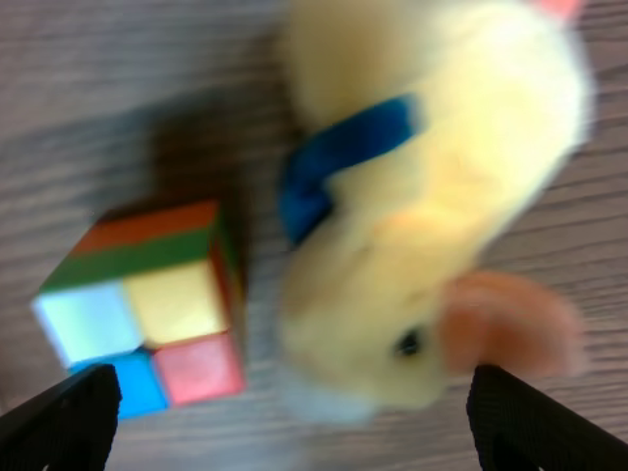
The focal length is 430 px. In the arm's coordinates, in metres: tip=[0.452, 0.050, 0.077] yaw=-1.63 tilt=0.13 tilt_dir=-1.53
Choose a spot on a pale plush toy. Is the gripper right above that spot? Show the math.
Pale plush toy: at (442, 87)
Spot straight below the gripper: (281, 362)
Error right in the picture ≈ 0.034 m
Error up in the picture ≈ 0.063 m
Picture right, in the arm's axes = (cos(yaw), sin(yaw)) = (cos(-1.63), sin(-1.63)) = (-0.059, -0.998)
Picture up, in the arm's axes = (-sin(yaw), cos(yaw)) = (0.998, -0.059)
Move = error right * picture right + error up * picture up = 0.034 * (-0.059, -0.998) + 0.063 * (0.998, -0.059) = (0.061, -0.038) m
New position = tip + move = (0.452, 0.050) + (0.061, -0.038) = (0.513, 0.012) m
Distance to move = sqrt(0.061^2 + (-0.038)^2) = 0.072 m
Lined up (within 0.02 m)? 0.072 >= 0.02, so no
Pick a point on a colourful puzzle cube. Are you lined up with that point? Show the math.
Colourful puzzle cube: at (138, 305)
Spot straight below the gripper: (281, 362)
Error right in the picture ≈ -0.037 m
Error up in the picture ≈ 0.004 m
Picture right, in the arm's axes = (cos(yaw), sin(yaw)) = (cos(-1.63), sin(-1.63)) = (-0.059, -0.998)
Picture up, in the arm's axes = (-sin(yaw), cos(yaw)) = (0.998, -0.059)
Move = error right * picture right + error up * picture up = -0.037 * (-0.059, -0.998) + 0.004 * (0.998, -0.059) = (0.006, 0.037) m
New position = tip + move = (0.452, 0.050) + (0.006, 0.037) = (0.458, 0.087) m
Distance to move = sqrt(0.006^2 + 0.037^2) = 0.037 m
Lined up (within 0.02 m)? 0.037 >= 0.02, so no
